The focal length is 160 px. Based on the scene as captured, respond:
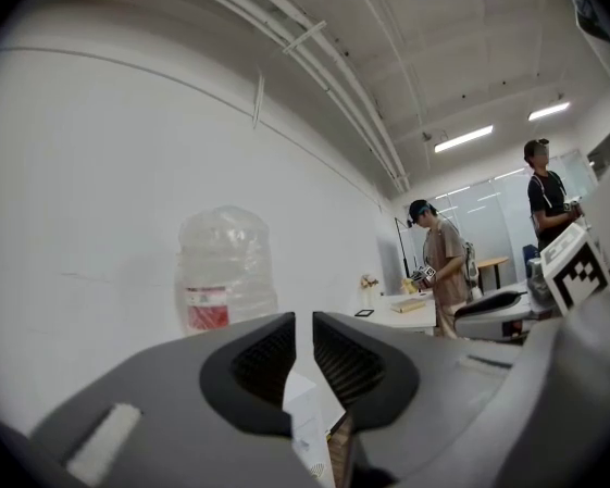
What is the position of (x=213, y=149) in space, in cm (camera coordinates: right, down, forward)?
(-41.9, -42.7, 62.0)

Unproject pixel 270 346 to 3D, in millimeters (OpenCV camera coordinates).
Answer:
(-20, 61, 88)

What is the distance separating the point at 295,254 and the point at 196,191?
0.560 m

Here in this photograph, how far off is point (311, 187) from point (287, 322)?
45.43 inches

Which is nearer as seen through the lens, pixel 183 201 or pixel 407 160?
pixel 183 201

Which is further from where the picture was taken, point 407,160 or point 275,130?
point 407,160

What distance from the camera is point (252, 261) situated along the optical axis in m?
0.394

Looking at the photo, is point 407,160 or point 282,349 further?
point 407,160

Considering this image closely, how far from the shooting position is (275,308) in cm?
44.5

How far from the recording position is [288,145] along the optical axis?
106.0cm

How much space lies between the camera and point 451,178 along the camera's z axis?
108.66 inches

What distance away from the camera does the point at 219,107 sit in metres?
0.660

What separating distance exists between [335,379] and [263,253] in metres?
0.384

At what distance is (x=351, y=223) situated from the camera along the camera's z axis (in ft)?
5.122

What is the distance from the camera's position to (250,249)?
0.394 meters

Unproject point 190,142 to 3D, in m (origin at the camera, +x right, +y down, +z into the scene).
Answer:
(-0.488, -0.424, 0.538)

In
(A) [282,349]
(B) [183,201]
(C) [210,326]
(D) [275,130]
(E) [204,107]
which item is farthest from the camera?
(D) [275,130]

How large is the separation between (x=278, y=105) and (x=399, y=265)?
3.248 metres

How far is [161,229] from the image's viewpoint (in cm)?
43.2

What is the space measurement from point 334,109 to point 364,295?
114.68 inches

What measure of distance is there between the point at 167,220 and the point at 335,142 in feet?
6.552

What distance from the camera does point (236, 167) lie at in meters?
0.700

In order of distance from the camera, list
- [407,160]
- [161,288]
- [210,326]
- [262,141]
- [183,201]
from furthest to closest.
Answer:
[407,160] > [262,141] > [183,201] > [161,288] > [210,326]
